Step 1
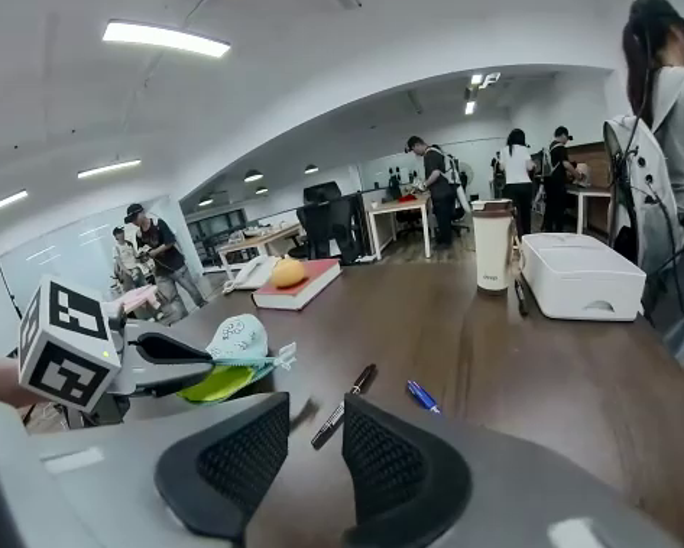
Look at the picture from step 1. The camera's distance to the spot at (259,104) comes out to 8.9 ft.
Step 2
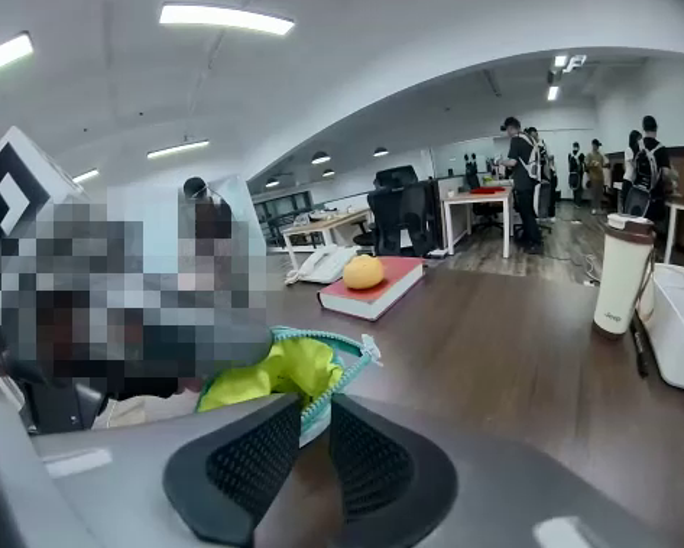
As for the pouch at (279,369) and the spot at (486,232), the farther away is the spot at (486,232).
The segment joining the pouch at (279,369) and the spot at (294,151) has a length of 14.6 ft.
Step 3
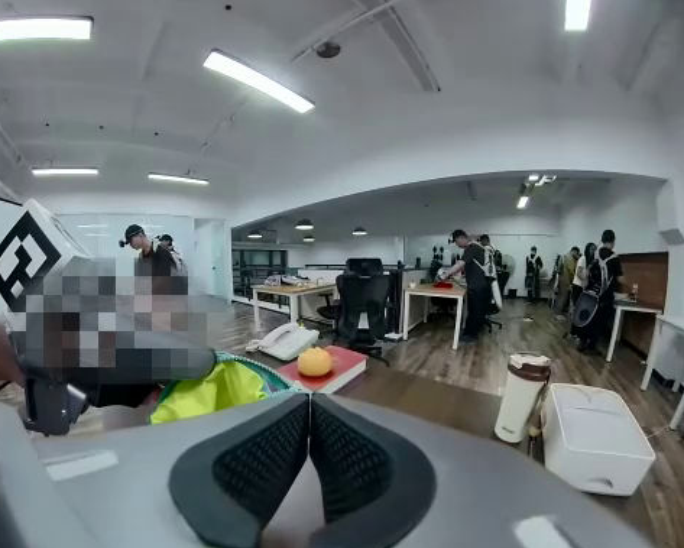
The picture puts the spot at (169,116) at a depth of 7.7 ft.
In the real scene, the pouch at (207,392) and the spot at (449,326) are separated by 13.3 ft, point to point.
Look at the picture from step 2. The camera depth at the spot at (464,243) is 10.1 ft.
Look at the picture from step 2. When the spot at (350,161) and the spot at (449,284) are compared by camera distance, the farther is the spot at (350,161).
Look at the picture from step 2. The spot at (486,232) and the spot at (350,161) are 12.7 ft apart.
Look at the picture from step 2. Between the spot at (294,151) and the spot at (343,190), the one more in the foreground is the spot at (294,151).
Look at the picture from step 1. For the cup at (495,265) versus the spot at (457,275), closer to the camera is the cup at (495,265).
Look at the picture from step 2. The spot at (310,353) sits 0.5 ft from the camera.
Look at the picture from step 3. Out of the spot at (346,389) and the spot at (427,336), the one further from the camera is the spot at (427,336).
